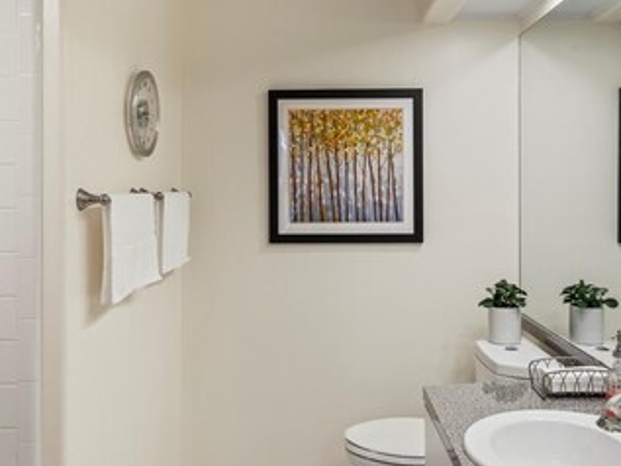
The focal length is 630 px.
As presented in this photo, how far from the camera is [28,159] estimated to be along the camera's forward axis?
1748 millimetres

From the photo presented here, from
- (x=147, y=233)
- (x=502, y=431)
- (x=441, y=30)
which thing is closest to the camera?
(x=502, y=431)

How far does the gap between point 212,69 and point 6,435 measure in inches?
69.9

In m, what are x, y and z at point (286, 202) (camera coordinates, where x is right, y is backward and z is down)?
(-0.11, -2.96, -0.15)

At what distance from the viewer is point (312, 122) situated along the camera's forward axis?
2.91 m

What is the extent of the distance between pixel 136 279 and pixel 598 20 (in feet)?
5.66

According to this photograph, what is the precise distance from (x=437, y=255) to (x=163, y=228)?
4.21 feet

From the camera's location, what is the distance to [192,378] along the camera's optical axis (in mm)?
3084

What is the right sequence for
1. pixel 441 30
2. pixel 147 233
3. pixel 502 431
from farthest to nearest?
pixel 441 30 > pixel 147 233 > pixel 502 431

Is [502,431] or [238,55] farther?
[238,55]

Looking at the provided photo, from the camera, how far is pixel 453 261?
2.97 metres

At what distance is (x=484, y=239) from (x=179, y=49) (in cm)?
168

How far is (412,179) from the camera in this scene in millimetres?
2919

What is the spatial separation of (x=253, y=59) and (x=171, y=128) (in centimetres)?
51

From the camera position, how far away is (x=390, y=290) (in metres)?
3.00

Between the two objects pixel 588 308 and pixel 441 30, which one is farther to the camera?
pixel 441 30

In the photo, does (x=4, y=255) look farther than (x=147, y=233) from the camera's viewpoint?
No

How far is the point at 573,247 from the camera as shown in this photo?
7.58ft

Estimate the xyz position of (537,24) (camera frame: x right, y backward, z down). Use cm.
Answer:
(96, -260, -89)

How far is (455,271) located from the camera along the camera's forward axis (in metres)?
2.98

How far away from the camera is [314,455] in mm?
3082

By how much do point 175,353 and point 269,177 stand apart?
92 centimetres

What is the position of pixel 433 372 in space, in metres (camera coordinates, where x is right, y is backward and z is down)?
(0.58, -3.01, 0.65)
